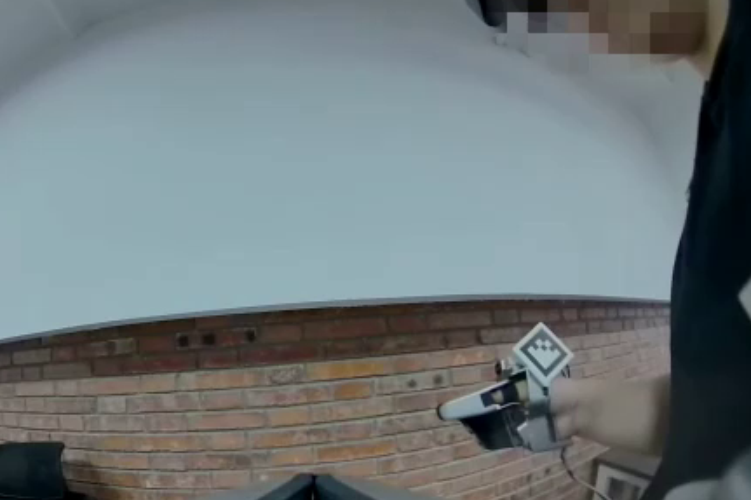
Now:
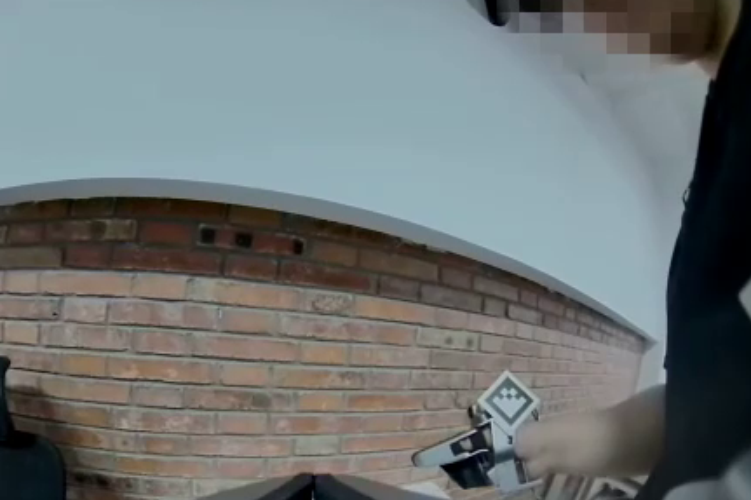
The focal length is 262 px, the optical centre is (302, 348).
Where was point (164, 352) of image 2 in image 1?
[168, 430]
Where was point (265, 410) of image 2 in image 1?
[248, 467]
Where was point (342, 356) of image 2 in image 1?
[304, 416]
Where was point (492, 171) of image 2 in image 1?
[408, 217]
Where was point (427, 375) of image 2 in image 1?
[395, 420]
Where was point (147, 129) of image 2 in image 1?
[118, 284]
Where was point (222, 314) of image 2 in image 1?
[203, 397]
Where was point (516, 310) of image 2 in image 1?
[492, 334]
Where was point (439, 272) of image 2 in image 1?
[387, 323]
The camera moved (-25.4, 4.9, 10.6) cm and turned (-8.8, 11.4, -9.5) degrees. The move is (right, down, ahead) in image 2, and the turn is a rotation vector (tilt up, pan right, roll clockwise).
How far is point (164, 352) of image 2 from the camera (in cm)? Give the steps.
In image 1: (168, 430)
Lens distortion: too large to triangulate
Depth ≈ 52.1 cm
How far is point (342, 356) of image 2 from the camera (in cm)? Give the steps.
In image 1: (304, 416)
Lens distortion: small
With the camera's turn undone = (304, 416) rotated by (8.8, -11.4, 9.5) degrees = (244, 371)
Shift in x = 244 - 342 = -98 px
Pixels from centre = 244 - 302 = -58 px
Depth = (focal length * move right - pixels from centre * move ahead) / shift = (262 * (-25.4) - (-58) * 10.6) / (-98) = (-6654.8 - (-614.8)) / (-98) = -6040 / (-98) = 61.6 cm
